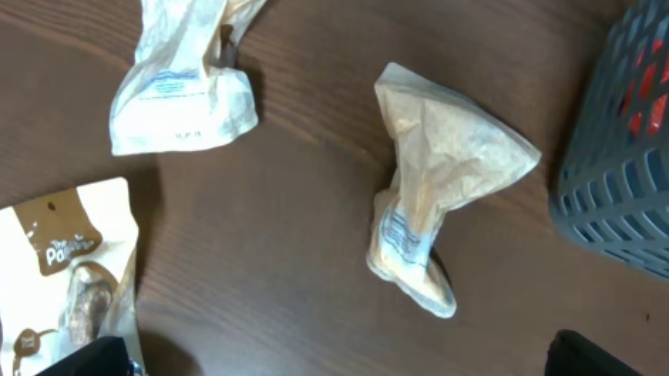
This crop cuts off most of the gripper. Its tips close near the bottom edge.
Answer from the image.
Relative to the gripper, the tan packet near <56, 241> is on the left.
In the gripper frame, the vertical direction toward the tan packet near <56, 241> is down.
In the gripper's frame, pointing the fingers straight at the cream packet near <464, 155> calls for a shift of 0.130 m right and 0.063 m down.
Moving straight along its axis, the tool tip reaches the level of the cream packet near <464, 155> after 0.290 m.
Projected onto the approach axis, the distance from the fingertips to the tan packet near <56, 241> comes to 0.260 m.
